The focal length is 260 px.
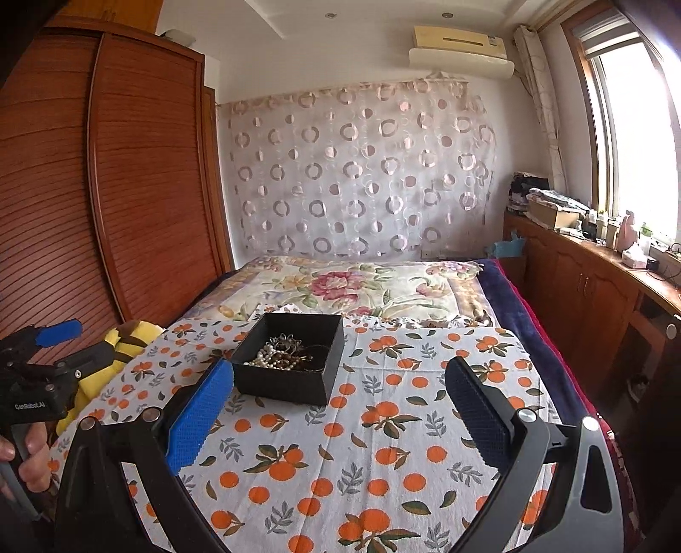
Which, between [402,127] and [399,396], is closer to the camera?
[399,396]

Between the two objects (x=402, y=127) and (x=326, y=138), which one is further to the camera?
(x=326, y=138)

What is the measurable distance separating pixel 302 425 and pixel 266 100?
7.930 ft

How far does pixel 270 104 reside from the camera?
181.0 centimetres

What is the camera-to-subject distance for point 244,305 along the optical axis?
1.08 metres

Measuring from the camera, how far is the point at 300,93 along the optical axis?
174.4 cm

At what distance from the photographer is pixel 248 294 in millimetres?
1159

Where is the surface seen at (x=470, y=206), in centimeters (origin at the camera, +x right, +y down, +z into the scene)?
(108.0, -65.9, 188.6)

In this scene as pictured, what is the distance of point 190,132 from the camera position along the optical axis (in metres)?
1.04

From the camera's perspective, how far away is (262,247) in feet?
7.74

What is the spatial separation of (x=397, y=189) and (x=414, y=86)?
3.018 feet

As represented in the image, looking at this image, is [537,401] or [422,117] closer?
[537,401]

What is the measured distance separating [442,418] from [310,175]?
2.10 meters

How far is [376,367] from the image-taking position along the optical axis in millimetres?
355

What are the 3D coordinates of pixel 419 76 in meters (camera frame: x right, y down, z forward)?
(0.653, -1.711, 1.544)

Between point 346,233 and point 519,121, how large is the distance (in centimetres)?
189.6

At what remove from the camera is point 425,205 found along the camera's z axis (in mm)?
1986

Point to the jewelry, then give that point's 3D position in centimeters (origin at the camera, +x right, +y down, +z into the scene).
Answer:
(281,353), at (-8.2, 9.5, 35.8)
